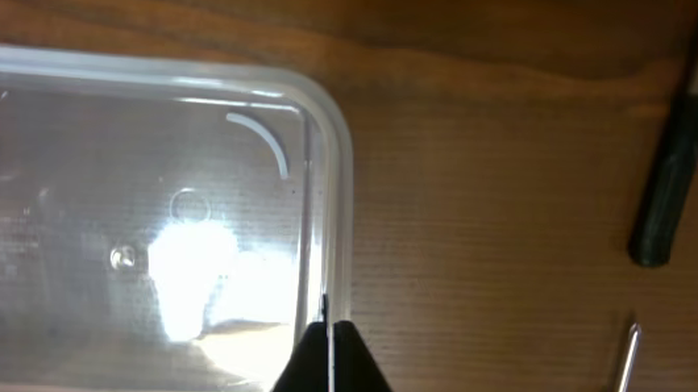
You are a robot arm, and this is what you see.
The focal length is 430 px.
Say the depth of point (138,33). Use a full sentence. Seen from the camera, point (138,33) lies at a depth of 18.0 cm.
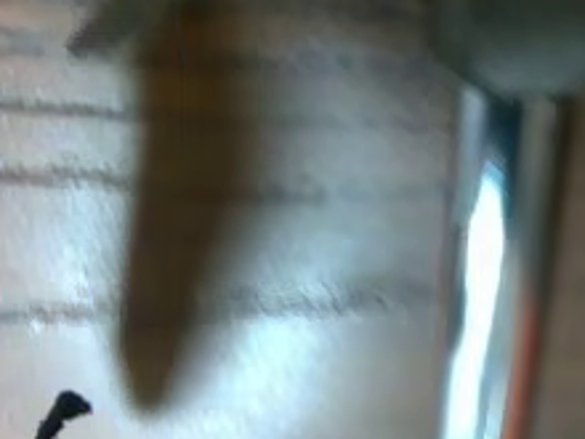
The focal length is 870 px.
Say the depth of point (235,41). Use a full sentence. Seen from the camera, point (235,41) lies at a depth of 8.6 cm.
